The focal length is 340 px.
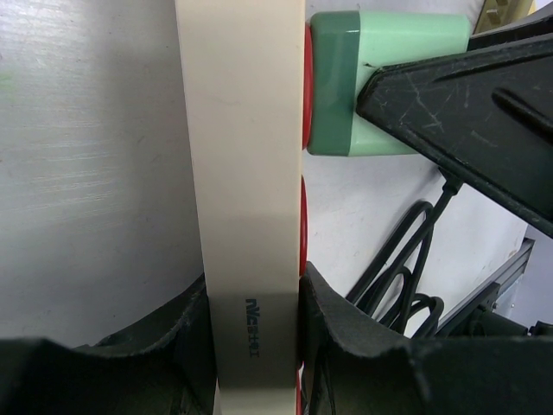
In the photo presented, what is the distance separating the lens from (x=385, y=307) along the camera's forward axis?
0.277 meters

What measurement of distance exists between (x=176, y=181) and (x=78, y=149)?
34mm

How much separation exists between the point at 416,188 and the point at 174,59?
0.202 meters

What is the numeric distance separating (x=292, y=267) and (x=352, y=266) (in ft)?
0.446

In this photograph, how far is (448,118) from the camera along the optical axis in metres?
0.098

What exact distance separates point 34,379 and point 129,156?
9.0 centimetres

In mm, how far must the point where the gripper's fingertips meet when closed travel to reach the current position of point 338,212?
69

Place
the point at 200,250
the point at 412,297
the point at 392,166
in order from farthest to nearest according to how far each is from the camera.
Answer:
the point at 412,297 > the point at 392,166 > the point at 200,250

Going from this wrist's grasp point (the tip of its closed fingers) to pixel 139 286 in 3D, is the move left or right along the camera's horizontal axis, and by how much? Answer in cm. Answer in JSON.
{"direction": "left", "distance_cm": 4.6}

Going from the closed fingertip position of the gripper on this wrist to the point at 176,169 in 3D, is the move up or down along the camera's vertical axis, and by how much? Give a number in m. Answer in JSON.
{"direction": "up", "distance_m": 0.039}

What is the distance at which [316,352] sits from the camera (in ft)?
0.300

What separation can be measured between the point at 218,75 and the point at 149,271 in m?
0.083

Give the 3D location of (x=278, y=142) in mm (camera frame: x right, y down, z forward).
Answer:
(-1, -17, 85)

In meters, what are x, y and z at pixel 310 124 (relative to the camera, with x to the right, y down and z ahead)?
(0.008, -0.025, 0.099)

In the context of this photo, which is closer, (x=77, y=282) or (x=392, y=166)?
(x=77, y=282)

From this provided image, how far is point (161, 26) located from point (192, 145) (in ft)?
0.170

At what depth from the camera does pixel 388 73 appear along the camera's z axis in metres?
0.095

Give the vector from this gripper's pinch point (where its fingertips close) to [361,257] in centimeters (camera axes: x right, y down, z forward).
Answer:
(6.3, 0.8, 8.4)

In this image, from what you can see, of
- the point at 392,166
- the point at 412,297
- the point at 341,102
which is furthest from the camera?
the point at 412,297

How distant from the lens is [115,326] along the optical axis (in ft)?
0.413

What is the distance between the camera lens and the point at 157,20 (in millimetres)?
106

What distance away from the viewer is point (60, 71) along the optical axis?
93 millimetres

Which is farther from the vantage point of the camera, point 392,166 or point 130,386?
point 392,166

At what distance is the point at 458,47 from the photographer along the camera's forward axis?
0.321 feet

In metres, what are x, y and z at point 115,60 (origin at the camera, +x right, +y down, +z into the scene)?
(-0.051, -0.046, 0.101)

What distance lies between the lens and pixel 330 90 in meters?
0.097

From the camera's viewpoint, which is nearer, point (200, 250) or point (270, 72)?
point (270, 72)
